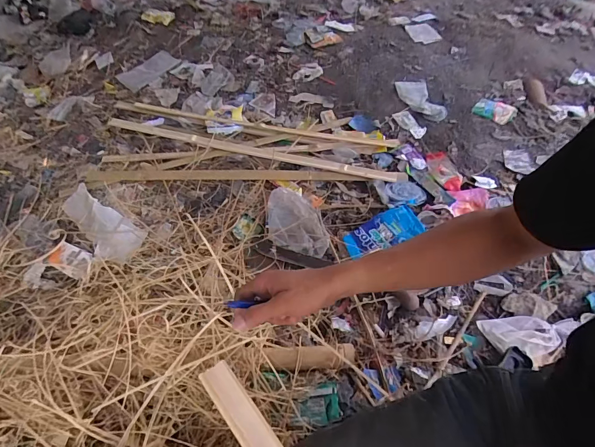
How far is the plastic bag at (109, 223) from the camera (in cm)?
90.4
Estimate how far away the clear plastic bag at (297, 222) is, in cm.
89.6
